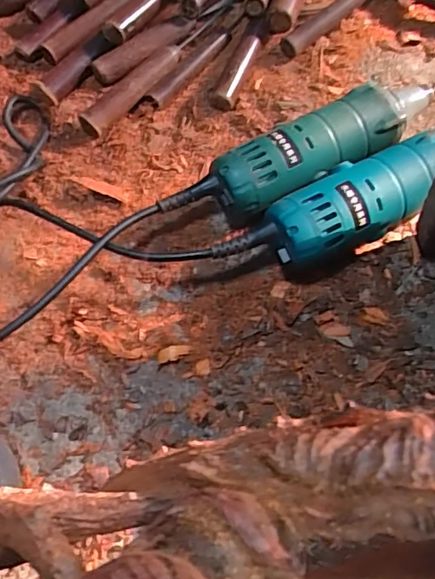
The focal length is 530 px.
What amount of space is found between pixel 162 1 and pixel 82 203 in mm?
234

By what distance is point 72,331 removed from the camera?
0.372 metres

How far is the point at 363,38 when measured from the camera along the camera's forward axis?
48.9cm

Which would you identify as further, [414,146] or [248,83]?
[248,83]

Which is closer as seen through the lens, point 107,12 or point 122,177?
point 122,177

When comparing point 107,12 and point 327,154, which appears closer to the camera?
point 327,154

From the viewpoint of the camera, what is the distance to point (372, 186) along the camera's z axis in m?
0.360

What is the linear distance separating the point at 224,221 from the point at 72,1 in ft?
0.895

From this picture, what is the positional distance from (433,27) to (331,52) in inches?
4.42

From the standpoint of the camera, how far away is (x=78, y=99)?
45.3 centimetres

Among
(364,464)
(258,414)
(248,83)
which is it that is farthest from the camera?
(248,83)

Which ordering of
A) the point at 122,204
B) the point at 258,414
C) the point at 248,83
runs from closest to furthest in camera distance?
the point at 258,414 < the point at 122,204 < the point at 248,83

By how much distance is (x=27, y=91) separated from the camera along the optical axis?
1.531ft

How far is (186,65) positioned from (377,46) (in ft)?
0.600

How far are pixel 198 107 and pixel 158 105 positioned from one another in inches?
1.41

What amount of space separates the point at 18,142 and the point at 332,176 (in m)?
0.266

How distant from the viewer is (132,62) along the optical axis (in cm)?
45.4

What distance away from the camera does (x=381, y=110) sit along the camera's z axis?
1.301 ft

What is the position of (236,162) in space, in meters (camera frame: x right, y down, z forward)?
(0.014, -0.092, 0.373)

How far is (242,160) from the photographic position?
373mm

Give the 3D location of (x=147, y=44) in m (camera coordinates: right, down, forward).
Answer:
(-0.063, -0.222, 0.462)

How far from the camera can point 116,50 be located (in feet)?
1.499

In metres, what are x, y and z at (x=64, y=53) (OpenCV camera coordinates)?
(-0.139, -0.215, 0.466)
